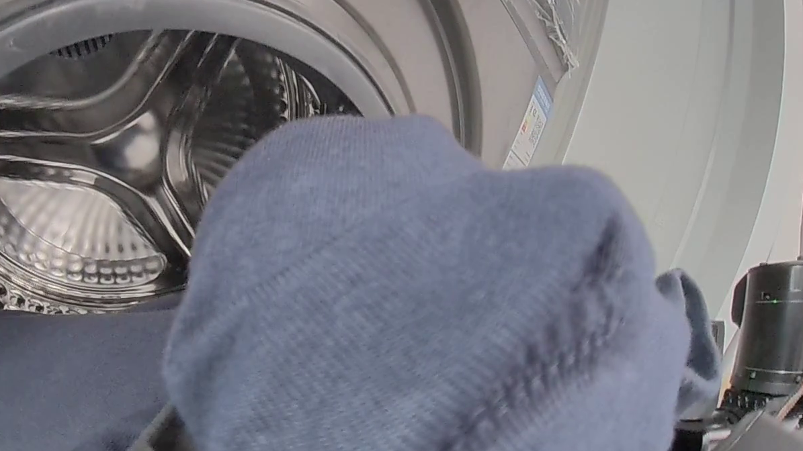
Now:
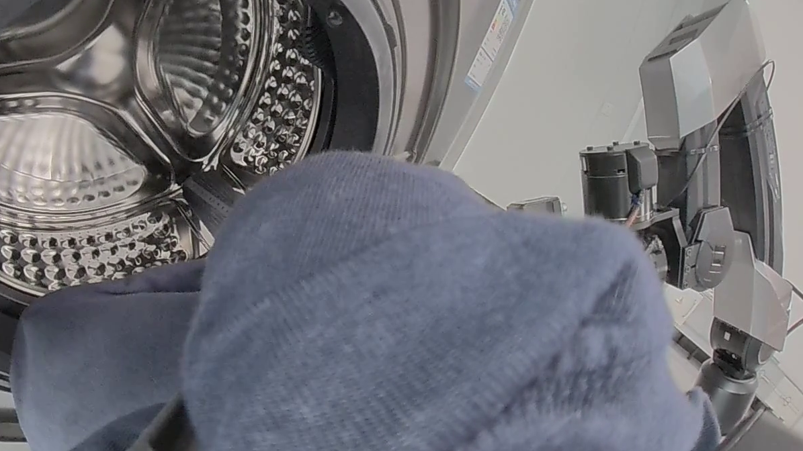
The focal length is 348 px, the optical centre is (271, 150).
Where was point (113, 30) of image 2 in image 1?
[150, 117]
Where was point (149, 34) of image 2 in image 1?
[184, 126]
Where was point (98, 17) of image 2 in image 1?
[138, 102]
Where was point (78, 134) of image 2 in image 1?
[106, 215]
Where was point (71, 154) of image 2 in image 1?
[96, 232]
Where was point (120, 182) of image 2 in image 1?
[139, 268]
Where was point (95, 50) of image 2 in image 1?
[131, 134]
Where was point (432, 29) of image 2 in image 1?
[454, 130]
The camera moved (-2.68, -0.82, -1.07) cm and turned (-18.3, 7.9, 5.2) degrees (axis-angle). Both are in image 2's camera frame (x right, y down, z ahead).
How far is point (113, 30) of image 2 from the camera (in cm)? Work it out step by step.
In image 1: (150, 117)
Lens distortion: too large to triangulate
Depth ≈ 36.2 cm
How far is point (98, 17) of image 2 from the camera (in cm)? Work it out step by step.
In image 1: (138, 102)
Lens distortion: too large to triangulate
Depth ≈ 34.5 cm
